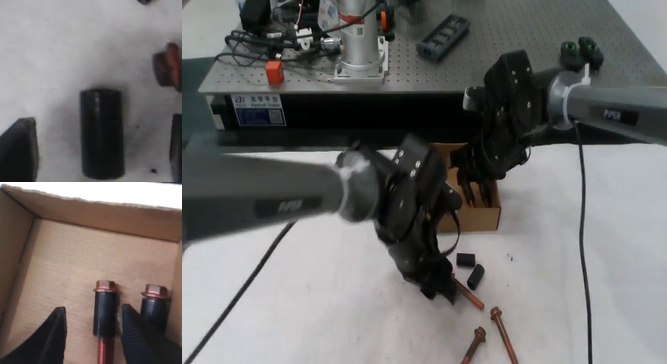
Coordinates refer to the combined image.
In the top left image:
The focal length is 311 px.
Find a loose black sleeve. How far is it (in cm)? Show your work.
Pixel: (102, 133)
Edge pixels: (100, 87), (103, 179)
Size in pixels = √((103 − 100)² + (179 − 87)²) = 92 px
Physical size ≈ 3.8 cm
Depth = focal length × physical size / size in pixels = 311 × 3.8 / 92 = 12.8 cm
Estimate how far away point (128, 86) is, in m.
0.147
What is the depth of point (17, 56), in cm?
14.8
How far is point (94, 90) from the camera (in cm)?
13.4
